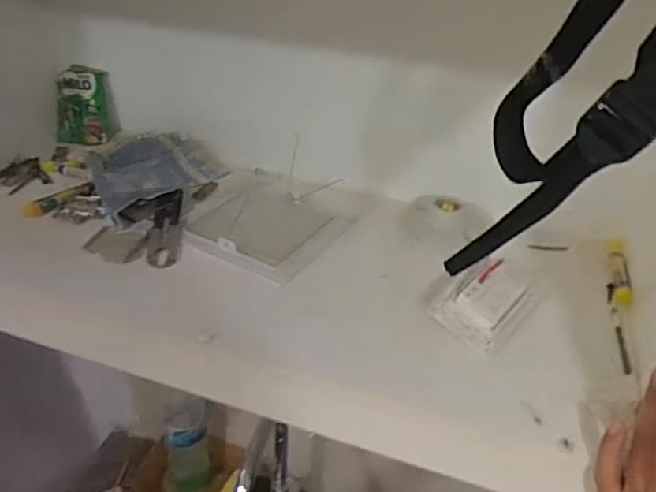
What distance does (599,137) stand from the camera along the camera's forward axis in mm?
290

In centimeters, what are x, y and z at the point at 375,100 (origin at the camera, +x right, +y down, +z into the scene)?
(5.5, -16.9, 70.0)

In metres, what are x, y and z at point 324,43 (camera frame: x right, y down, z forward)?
(-0.004, -0.231, 0.688)

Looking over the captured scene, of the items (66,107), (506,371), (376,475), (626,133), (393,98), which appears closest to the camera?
(626,133)

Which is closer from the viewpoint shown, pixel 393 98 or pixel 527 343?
pixel 527 343

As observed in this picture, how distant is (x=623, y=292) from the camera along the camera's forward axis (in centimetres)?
59.4

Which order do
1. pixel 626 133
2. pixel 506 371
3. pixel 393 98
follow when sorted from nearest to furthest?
pixel 626 133
pixel 506 371
pixel 393 98

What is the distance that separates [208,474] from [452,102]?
0.821m

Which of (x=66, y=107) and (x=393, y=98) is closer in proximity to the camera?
(x=393, y=98)

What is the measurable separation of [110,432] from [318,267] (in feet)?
2.748

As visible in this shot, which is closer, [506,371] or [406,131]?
[506,371]

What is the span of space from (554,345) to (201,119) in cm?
56.7

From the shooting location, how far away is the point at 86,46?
2.565 feet

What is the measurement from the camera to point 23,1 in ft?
2.338

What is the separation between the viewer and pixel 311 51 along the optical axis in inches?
27.25

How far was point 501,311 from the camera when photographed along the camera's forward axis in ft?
1.768

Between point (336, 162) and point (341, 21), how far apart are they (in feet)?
0.518

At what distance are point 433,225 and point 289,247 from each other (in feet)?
0.534

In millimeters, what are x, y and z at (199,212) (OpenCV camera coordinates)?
(-145, -38, 676)

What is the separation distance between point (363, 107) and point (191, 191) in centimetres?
22.9

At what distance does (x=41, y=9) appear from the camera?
0.733 meters

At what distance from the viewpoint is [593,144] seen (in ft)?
0.963

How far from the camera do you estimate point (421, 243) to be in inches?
25.67
